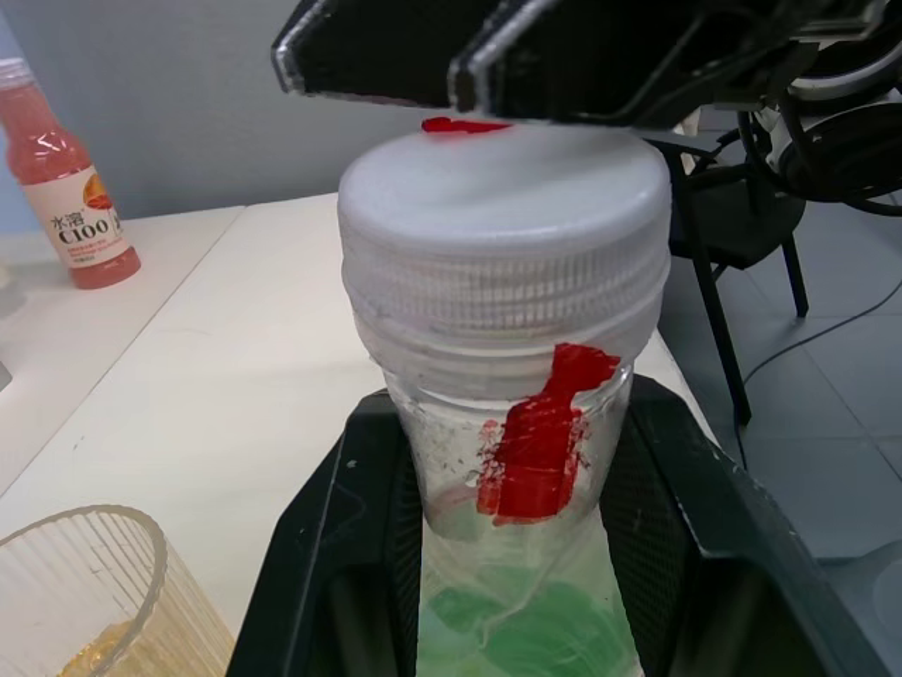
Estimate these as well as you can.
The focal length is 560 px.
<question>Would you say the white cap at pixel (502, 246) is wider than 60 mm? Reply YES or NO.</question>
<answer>NO</answer>
